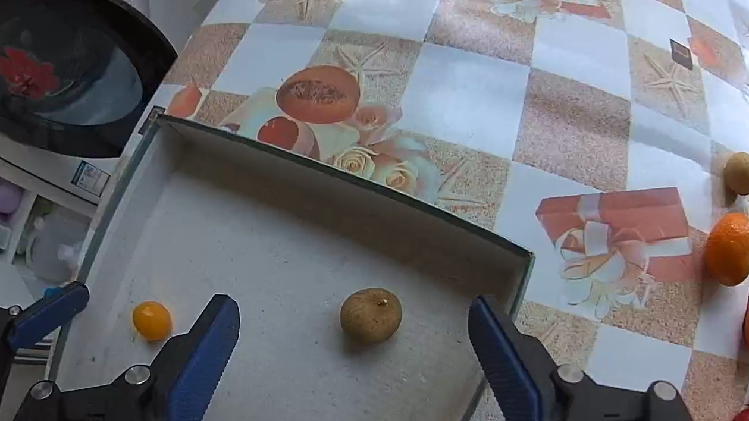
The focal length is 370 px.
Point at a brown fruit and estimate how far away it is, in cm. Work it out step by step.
Position in the image: (371, 313)
Edges: (341, 326), (401, 306)
Size in pixels = sqrt((401 - 341)**2 + (326 - 306)**2) = 63 px
Physical size ~ 2.6 cm
Distance = focal length * physical size / size in pixels = 370 * 2.6 / 63 = 15.3 cm
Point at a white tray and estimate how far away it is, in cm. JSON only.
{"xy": [301, 393], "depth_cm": 15.5}
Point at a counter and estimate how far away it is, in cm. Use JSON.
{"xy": [480, 84], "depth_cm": 18.8}
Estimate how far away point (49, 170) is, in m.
0.642
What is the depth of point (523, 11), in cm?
19.7
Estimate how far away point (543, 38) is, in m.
0.187
